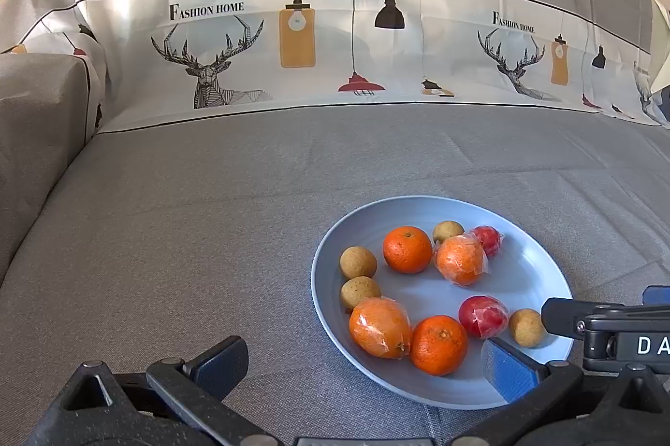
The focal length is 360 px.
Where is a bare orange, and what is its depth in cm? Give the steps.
Position in the image: (440, 340)
Endpoints: (435, 375), (443, 315)
Apparent size = √((443 - 435)² + (375 - 315)²) = 61 px
Real size ≈ 3.8 cm
Distance from the camera = focal length × real size / apparent size = 360 × 3.8 / 61 = 22.4 cm
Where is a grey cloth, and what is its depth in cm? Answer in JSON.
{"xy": [179, 237], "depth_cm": 28.6}
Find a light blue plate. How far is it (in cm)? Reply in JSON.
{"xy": [523, 276], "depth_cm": 28.5}
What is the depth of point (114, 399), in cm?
6.5
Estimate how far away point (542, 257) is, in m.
0.28
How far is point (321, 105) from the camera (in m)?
0.50
